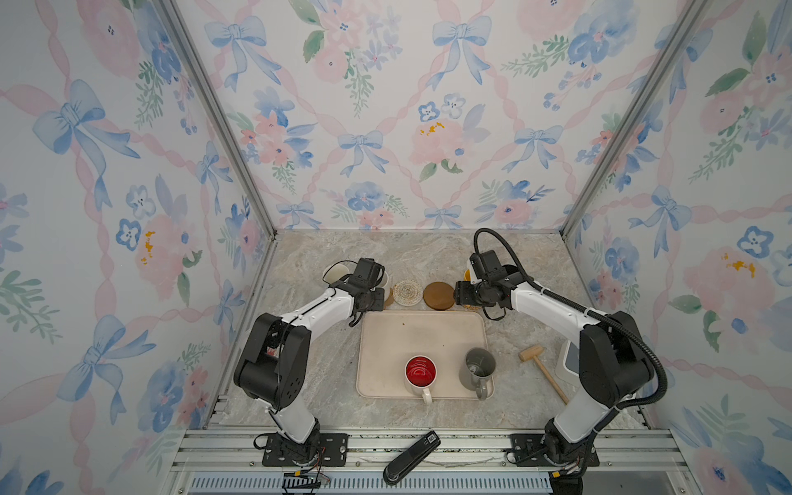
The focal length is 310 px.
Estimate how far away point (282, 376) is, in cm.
46.7
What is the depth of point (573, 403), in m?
0.589
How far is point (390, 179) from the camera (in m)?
1.088
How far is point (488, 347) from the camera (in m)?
0.920
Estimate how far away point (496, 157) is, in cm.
102.0
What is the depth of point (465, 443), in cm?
77.1
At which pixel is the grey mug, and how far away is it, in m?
(477, 365), 0.874 m
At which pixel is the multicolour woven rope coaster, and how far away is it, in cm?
(406, 293), 103.7 cm
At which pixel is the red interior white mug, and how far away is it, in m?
(420, 371), 0.863 m
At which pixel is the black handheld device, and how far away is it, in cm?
(428, 442), 73.3 cm
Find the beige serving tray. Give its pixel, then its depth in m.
(446, 337), 0.959 m
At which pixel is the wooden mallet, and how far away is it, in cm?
(533, 352), 90.1 cm
